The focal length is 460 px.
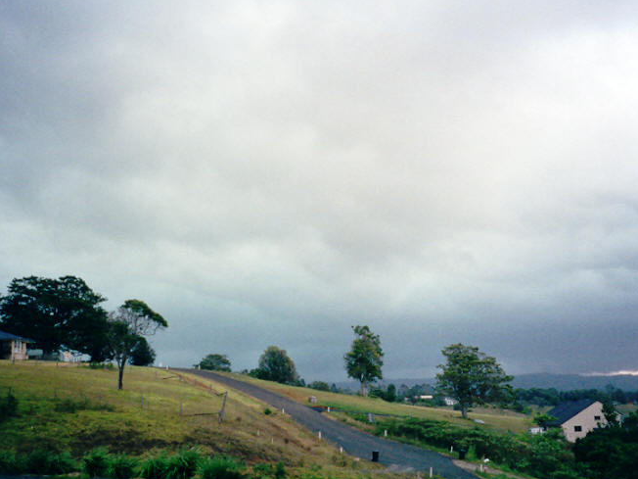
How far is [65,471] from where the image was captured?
12.7m

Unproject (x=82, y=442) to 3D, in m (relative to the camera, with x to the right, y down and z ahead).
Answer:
(-9.92, 8.49, 18.65)

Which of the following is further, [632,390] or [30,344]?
[632,390]

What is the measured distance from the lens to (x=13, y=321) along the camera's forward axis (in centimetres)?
4240

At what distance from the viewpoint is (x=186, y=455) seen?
14.4 meters

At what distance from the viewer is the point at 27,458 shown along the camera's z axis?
43.0 ft

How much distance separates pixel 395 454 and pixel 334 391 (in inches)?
1524

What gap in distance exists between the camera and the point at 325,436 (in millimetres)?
32994

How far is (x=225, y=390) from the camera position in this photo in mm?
43955

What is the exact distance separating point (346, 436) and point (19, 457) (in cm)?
2486

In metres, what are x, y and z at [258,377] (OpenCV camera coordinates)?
(-8.52, 19.35, 63.59)

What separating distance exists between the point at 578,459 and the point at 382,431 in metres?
14.2

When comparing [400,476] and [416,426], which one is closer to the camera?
[400,476]

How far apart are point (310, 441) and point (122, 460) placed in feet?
59.2

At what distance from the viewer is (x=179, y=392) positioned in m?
34.9

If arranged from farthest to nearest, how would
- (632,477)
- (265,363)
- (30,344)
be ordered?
(265,363) → (30,344) → (632,477)

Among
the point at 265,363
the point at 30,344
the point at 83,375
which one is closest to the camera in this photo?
the point at 83,375

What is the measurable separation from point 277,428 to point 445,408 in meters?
34.5

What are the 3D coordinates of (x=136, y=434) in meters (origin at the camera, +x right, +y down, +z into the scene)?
(-8.37, 8.91, 20.47)

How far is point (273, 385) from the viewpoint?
57.6m

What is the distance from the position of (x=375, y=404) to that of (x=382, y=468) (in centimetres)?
3069

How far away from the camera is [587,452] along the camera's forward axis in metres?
34.3
